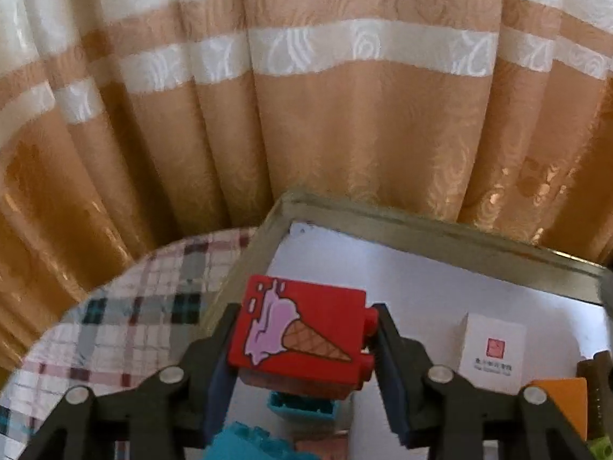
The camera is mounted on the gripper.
<question>From the camera's point of view, which is nearer: the red toy brick at <298, 338> or the white box at <491, 345>?</question>
<answer>The red toy brick</answer>
<question>What's the actual width across the red toy brick at <298, 338>?</question>
<answer>0.038m</answer>
